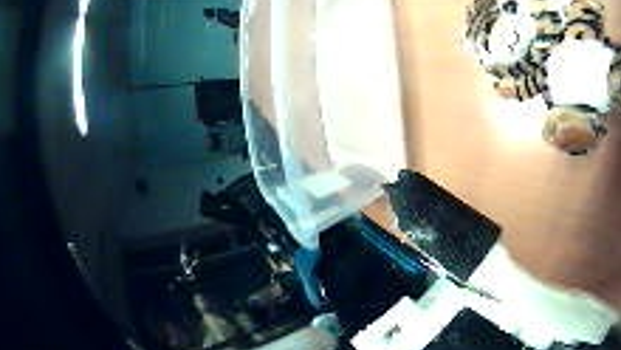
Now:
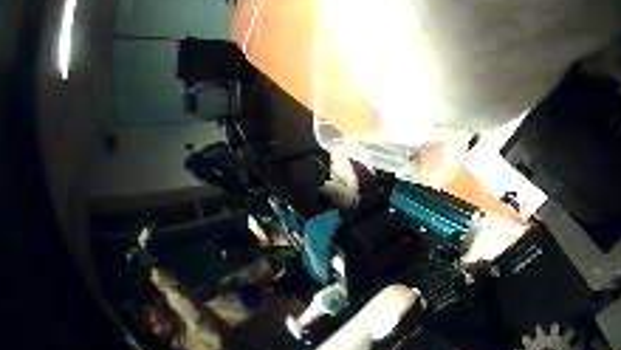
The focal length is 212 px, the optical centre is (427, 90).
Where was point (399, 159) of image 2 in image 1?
[305, 211]
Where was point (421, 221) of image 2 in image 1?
[390, 258]
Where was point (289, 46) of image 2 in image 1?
[269, 86]
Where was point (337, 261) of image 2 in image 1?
[326, 291]
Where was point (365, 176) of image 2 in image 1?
hidden
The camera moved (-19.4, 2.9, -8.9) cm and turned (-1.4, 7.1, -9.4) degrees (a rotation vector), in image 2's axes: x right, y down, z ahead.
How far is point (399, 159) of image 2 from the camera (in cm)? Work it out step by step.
In image 1: (305, 211)
Lens distortion: too large to triangulate
Estimated depth ≈ 33.0 cm
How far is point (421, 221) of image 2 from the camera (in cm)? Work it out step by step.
In image 1: (390, 258)
Lens distortion: too large to triangulate
Estimated depth ≈ 51.4 cm
